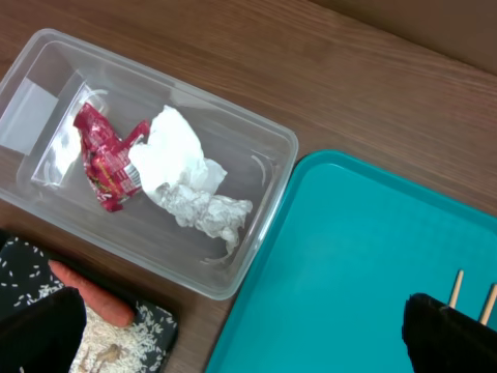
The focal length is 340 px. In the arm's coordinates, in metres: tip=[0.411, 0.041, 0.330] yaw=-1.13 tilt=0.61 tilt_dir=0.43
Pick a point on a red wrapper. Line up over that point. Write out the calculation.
Red wrapper: pixel (112, 172)
Where the gripper would land: (242, 258)
Offset right in the image ≈ -0.159 m
Offset up in the image ≈ 0.099 m
Image right, in the arm's axes = (cos(yaw), sin(yaw)) = (cos(-1.13), sin(-1.13)) = (0.427, -0.904)
Image up, in the arm's axes = (-sin(yaw), cos(yaw)) = (0.904, 0.427)
Move = offset right × image right + offset up × image up = -0.159 × (0.427, -0.904) + 0.099 × (0.904, 0.427) = (0.022, 0.186) m
New position = tip + move = (0.411, 0.041) + (0.022, 0.186) = (0.433, 0.227) m
Length of the move = √(0.022² + 0.186²) = 0.187 m
Lined up already (within 0.02 m)? 0.187 ≥ 0.02, so no
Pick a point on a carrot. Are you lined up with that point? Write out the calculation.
Carrot: pixel (110, 307)
Where the gripper would land: (242, 258)
Offset right in the image ≈ -0.156 m
Offset up in the image ≈ -0.061 m
Image right, in the arm's axes = (cos(yaw), sin(yaw)) = (cos(-1.13), sin(-1.13)) = (0.427, -0.904)
Image up, in the arm's axes = (-sin(yaw), cos(yaw)) = (0.904, 0.427)
Move = offset right × image right + offset up × image up = -0.156 × (0.427, -0.904) + (-0.061) × (0.904, 0.427) = (-0.122, 0.115) m
New position = tip + move = (0.411, 0.041) + (-0.122, 0.115) = (0.289, 0.156) m
Length of the move = √((-0.122)² + 0.115²) = 0.168 m
Lined up (within 0.02 m)? 0.168 ≥ 0.02, so no
